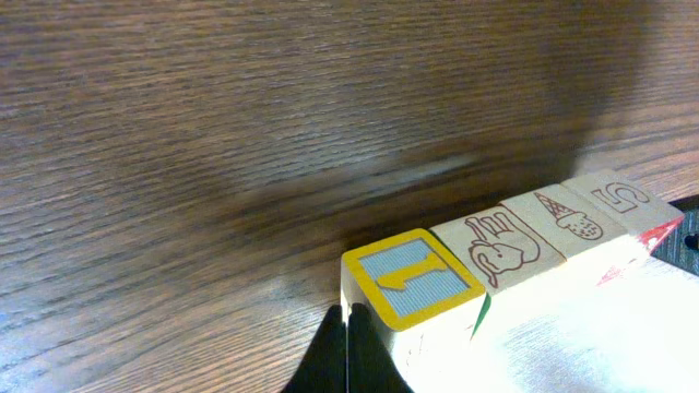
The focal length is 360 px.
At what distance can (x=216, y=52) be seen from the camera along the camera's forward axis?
0.268ft

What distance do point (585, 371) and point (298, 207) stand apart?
0.228 metres

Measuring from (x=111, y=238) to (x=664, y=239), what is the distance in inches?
7.31

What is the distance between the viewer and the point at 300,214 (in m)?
0.103

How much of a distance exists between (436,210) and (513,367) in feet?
0.369

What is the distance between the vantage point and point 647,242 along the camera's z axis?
0.401 feet

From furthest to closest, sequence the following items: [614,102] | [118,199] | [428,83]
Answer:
[614,102]
[428,83]
[118,199]

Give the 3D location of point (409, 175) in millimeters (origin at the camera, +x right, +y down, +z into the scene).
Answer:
(19, -7, 115)

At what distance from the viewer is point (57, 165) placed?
0.075 metres

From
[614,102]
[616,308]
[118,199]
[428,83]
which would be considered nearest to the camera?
[118,199]

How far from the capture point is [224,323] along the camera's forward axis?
10.2cm

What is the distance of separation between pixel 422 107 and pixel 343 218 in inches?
1.66

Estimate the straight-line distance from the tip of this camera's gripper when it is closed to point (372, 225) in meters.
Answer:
0.032

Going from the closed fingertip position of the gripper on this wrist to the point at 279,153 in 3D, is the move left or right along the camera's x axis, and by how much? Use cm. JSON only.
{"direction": "left", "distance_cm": 1.8}

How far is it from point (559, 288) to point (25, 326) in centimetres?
14.3

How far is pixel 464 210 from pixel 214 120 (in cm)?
9.1

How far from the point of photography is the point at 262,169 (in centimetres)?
9.4

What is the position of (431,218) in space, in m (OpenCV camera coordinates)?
(0.029, 0.008, 0.125)

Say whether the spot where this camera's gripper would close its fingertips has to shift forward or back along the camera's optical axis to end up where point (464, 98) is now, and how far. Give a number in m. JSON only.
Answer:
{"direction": "forward", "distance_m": 0.021}

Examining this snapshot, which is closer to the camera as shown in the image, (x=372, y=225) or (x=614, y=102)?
(x=372, y=225)

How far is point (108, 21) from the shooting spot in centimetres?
7.2

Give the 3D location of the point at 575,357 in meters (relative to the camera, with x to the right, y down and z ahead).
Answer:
(0.133, 0.095, 0.209)

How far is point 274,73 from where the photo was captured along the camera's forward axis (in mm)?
88

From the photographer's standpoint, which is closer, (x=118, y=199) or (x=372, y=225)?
(x=118, y=199)

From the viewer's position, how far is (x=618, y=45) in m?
0.143

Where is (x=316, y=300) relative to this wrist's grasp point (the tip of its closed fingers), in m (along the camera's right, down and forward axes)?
(-0.010, -0.001, 0.018)

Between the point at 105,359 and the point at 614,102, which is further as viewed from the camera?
the point at 614,102
